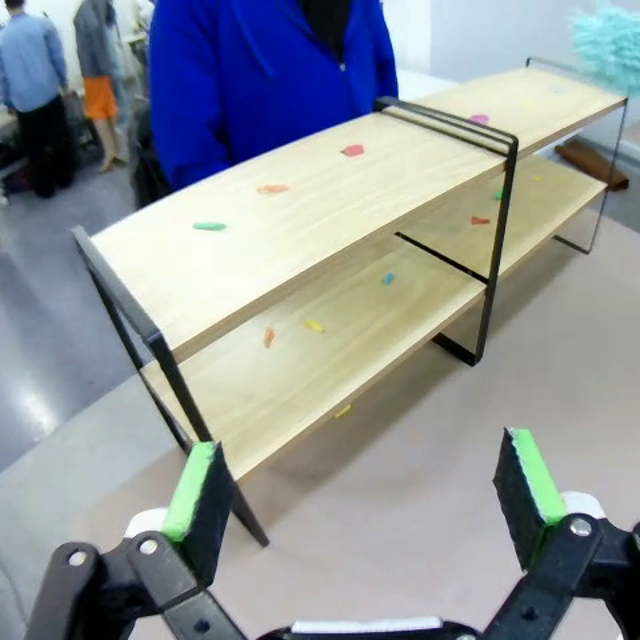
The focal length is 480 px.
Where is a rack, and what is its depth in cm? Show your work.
Pixel: (370, 279)
Edge pixels: (332, 128), (424, 343)
Size in the image = sqrt((424 - 332)^2 + (343 - 128)^2) = 234 px
True size ≈ 27.7 cm
Distance = focal length * true size / size in the image = 480 * 27.7 / 234 = 56.8 cm
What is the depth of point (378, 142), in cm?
51.9
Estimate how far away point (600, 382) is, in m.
0.69
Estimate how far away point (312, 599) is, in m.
0.49
